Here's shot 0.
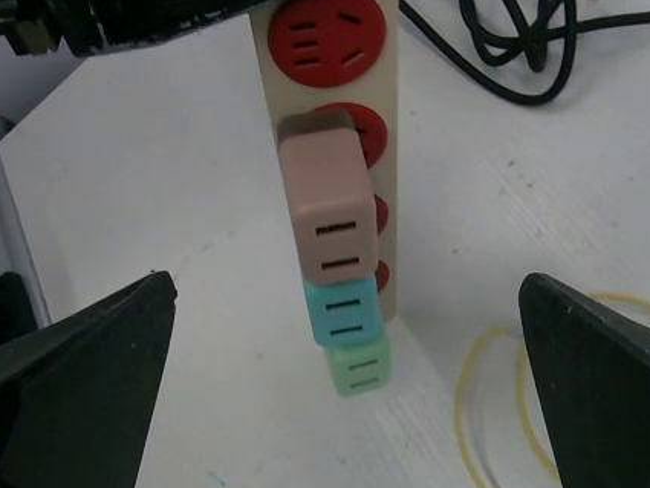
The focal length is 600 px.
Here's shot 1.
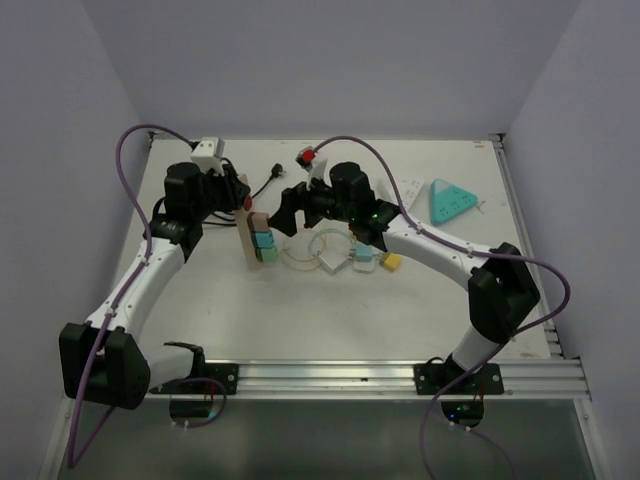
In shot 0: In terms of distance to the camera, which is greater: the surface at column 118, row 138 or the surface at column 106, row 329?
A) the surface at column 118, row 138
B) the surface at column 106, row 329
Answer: A) the surface at column 118, row 138
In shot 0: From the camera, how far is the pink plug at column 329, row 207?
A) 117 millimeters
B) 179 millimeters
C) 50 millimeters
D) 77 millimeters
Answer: B) 179 millimeters
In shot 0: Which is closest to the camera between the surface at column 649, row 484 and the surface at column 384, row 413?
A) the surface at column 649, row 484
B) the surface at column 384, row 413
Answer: A) the surface at column 649, row 484
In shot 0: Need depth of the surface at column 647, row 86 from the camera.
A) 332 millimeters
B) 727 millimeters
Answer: A) 332 millimeters
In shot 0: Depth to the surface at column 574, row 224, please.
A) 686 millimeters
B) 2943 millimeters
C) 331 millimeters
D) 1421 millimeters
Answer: C) 331 millimeters
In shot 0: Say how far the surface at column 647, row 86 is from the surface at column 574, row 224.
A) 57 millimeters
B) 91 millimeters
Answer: B) 91 millimeters
